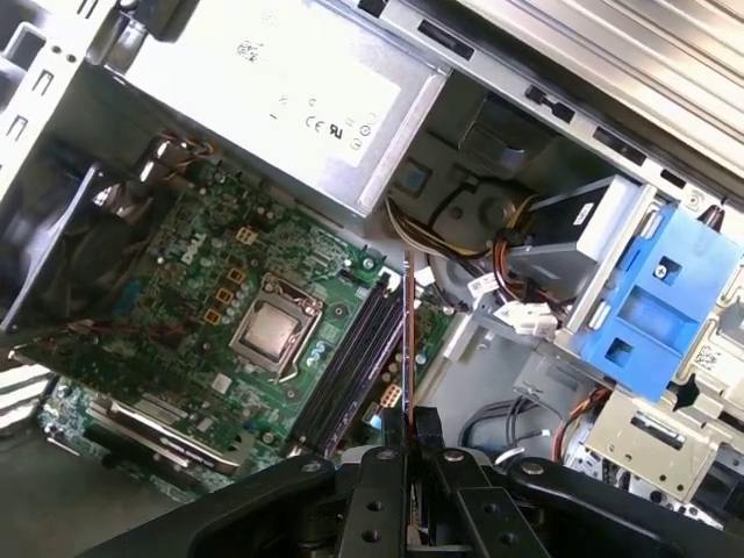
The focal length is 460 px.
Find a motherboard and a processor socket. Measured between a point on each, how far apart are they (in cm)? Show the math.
Motherboard: pixel (230, 355), depth ≈ 35.7 cm
Processor socket: pixel (283, 314), depth ≈ 35.1 cm
Offset across the image ≈ 5.3 cm
Depth offset = 35.7 - 35.1 = 0.6 cm
Total distance = sqrt(offset across the image^2 + depth offset^2) = sqrt(5.3^2 + 0.6^2) = 5.3 cm
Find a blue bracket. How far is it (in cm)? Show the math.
Position in the image: (670, 278)
Edge pixels: (612, 376), (701, 224)
Size in the image = sqrt((701 - 612)^2 + (376 - 224)^2) = 176 px
Real size ≈ 8.1 cm
Depth = focal length * real size / size in the image = 460 * 8.1 / 176 = 21.2 cm
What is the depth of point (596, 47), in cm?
19.7
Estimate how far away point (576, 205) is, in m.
0.243
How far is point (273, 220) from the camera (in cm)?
35.4
